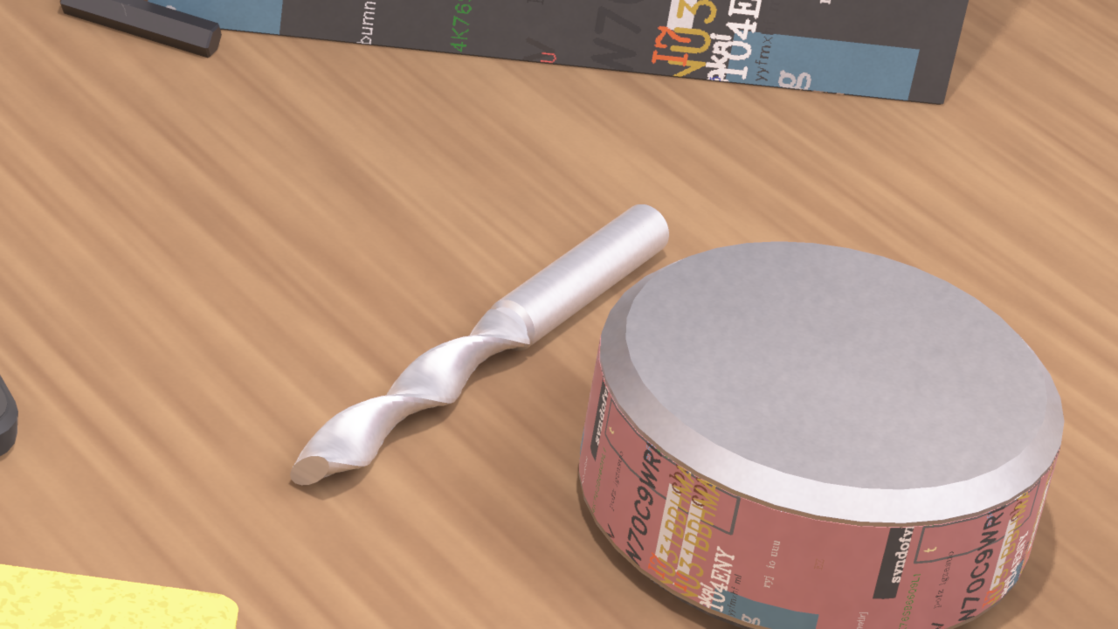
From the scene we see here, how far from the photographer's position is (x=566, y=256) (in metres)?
0.610

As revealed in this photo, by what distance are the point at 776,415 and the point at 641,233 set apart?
0.100 m

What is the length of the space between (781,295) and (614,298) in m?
0.063

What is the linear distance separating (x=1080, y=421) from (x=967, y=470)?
87 mm

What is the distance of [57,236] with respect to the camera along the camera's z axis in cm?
60.9

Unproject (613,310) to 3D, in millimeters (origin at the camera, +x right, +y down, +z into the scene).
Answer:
(10, -1, 557)

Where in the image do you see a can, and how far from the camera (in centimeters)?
[817,440], 52.6 centimeters

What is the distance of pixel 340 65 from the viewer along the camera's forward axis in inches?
26.87

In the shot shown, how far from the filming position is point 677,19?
27.18 inches

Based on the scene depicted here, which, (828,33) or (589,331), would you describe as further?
(828,33)

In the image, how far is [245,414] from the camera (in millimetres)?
569

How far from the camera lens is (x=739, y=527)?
521 millimetres

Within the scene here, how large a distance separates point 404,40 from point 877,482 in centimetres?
21.4

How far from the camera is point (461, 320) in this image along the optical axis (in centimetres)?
60.5

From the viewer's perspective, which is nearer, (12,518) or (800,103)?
(12,518)

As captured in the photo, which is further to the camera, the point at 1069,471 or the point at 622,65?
the point at 622,65

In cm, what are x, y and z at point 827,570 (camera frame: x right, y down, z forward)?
(4.6, 4.4, 52.1)

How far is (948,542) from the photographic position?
0.523 m
